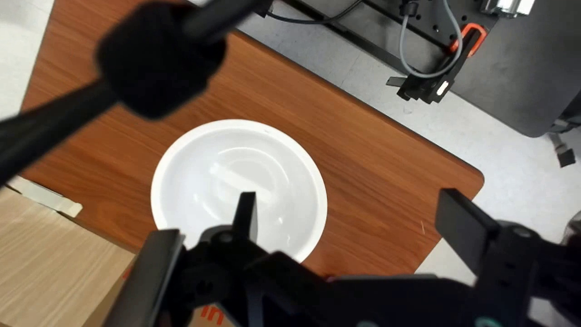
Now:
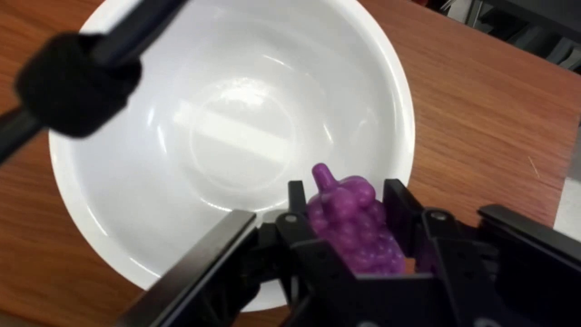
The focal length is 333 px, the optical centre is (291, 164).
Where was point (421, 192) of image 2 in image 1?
[349, 229]
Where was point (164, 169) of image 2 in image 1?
[205, 198]
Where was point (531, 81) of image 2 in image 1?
[444, 176]
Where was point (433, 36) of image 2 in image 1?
[382, 138]
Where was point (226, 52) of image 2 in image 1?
[243, 143]
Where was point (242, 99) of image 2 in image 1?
[251, 165]
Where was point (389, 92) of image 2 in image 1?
[318, 203]
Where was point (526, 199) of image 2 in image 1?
[414, 243]
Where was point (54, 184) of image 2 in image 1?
[150, 191]
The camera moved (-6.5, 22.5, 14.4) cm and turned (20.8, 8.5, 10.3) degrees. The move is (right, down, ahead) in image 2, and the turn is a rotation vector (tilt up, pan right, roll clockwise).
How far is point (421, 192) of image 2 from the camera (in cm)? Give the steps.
Same point in image 1: (349, 229)
Lens distortion: small
Without the rotation = (349, 229) rotated by (-20.8, -8.5, -10.3) degrees = (327, 358)
Disparity in y = 358 − 192 = 166 px
Pixels from centre = 358 − 164 = 194 px
Depth = (focal length × move down − pixels from centre × move ahead) / disparity = (333 × 22.5 − 194 × 14.4) / 166 = (7492.5 − 2793.6) / 166 = 4698.9 / 166 = 28.3 cm
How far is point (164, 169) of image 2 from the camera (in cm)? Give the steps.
Same point in image 1: (205, 198)
Lens distortion: small
Without the rotation = (205, 198) rotated by (-20.8, -8.5, -10.3) degrees = (156, 360)
Disparity in y = 360 − 169 = 191 px
Pixels from centre = 360 − 164 = 196 px
Depth = (focal length × move down − pixels from centre × move ahead) / disparity = (333 × 22.5 − 196 × 14.4) / 191 = (7492.5 − 2822.4) / 191 = 4670.1 / 191 = 24.5 cm
